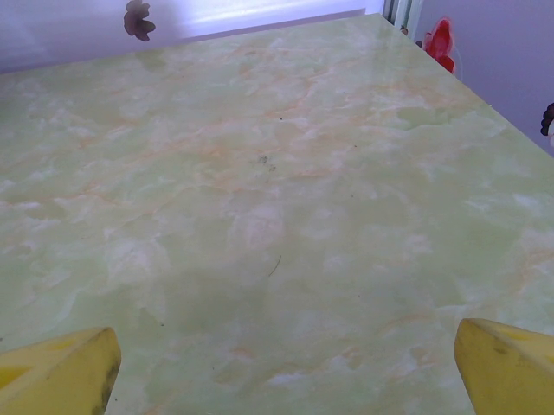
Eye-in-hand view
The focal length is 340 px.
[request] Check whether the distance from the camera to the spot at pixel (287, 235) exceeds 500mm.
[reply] no
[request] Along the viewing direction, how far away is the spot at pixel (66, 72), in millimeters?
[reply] Close to 347mm.
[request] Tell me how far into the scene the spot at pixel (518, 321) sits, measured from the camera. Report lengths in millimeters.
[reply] That's 156mm.
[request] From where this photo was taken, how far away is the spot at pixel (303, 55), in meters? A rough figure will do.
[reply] Depth: 0.34m.
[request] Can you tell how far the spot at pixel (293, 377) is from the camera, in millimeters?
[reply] Looks like 146mm.
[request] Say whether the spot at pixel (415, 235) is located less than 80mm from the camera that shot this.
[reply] no
